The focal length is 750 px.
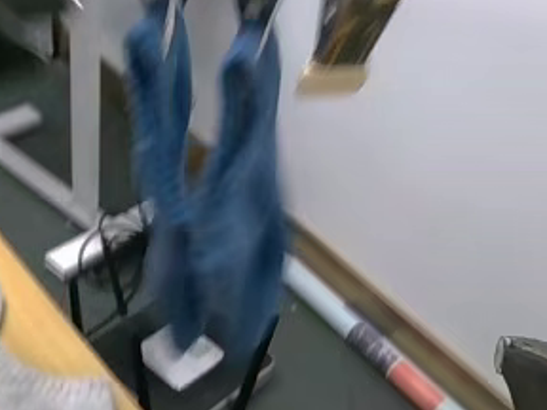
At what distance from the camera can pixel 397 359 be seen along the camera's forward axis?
1.286m

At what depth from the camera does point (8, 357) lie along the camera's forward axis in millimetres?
336

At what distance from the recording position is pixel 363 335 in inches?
51.99

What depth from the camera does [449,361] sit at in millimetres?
1226
